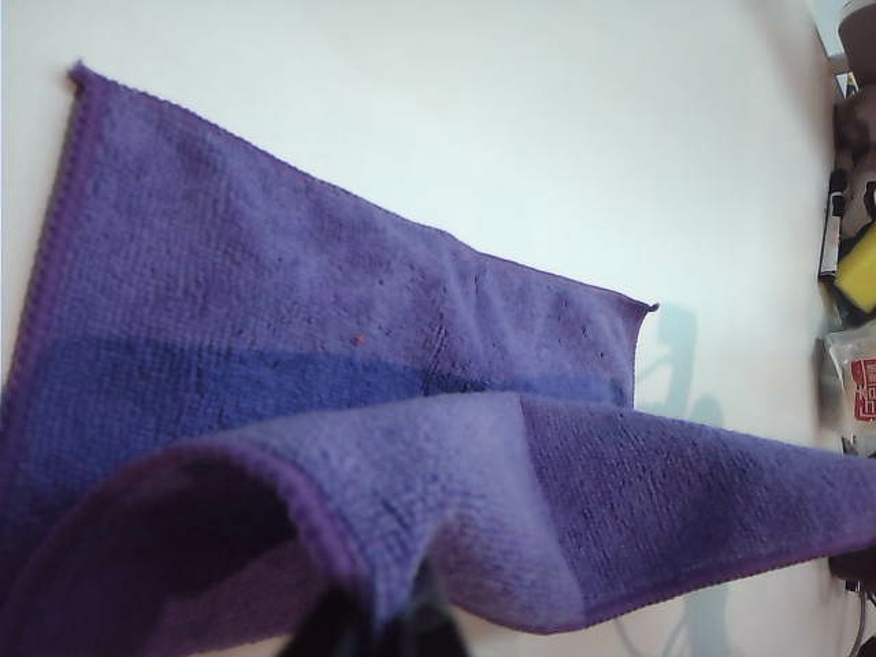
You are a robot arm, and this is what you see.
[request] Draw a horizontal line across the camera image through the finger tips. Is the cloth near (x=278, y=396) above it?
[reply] yes
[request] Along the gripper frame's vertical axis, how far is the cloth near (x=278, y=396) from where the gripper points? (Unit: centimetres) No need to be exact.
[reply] down: 2 centimetres
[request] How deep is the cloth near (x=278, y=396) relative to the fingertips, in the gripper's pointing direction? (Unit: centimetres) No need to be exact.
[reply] 8 centimetres
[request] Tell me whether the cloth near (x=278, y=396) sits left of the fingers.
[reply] yes
